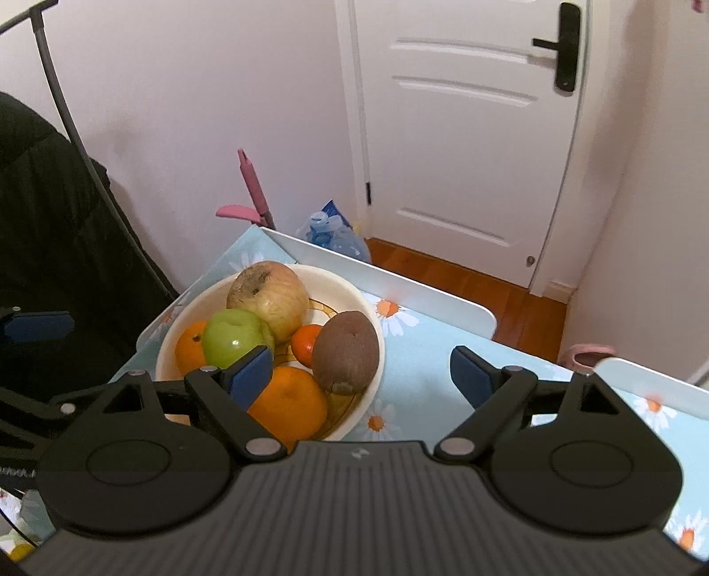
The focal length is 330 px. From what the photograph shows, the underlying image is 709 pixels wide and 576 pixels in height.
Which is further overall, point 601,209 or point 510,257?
point 510,257

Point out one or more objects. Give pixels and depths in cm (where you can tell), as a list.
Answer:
- blotchy yellow apple (268,299): 25.0 cm
- brown kiwi (347,351): 22.2 cm
- cream bowl (355,301): 28.7 cm
- green apple (236,338): 20.4 cm
- water bottle (333,235)

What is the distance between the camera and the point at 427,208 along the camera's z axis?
4.229 feet

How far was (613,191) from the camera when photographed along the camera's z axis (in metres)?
0.802

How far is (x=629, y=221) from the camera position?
65.0cm

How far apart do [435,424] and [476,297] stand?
3.686 feet

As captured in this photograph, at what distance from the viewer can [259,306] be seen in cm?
24.8

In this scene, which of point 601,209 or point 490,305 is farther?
point 490,305

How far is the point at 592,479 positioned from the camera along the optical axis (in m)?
0.040

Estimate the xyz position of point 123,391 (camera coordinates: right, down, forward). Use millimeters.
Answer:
(-66, 32, 70)

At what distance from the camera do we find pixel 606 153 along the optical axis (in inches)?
29.25

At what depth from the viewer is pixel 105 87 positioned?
43.1cm

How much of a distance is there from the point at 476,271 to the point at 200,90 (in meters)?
1.227

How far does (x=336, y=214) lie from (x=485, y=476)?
51.26 inches

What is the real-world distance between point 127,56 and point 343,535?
793mm

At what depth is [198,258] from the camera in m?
0.830

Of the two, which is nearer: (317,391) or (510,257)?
(317,391)

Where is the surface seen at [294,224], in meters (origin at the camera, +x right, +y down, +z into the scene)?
(-0.232, -0.180, 1.155)
